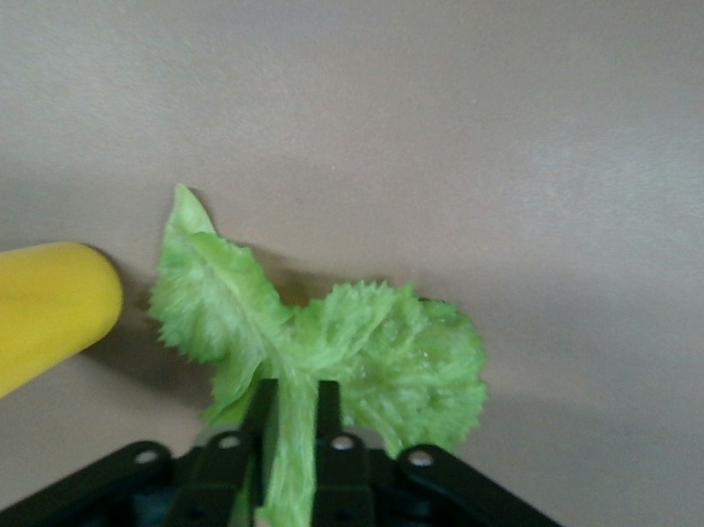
Question: The yellow bottle at pixel column 24, row 309 is not as close as the lettuce leaf at pixel column 404, row 355 to which side edge of the photo, right or left?
Answer: right

Question: If the lettuce leaf at pixel column 404, row 355 is pushed straight away from the yellow bottle at pixel column 24, row 309, which way does the lettuce leaf at pixel column 404, row 355 slide in the image, right or left?
Answer: right

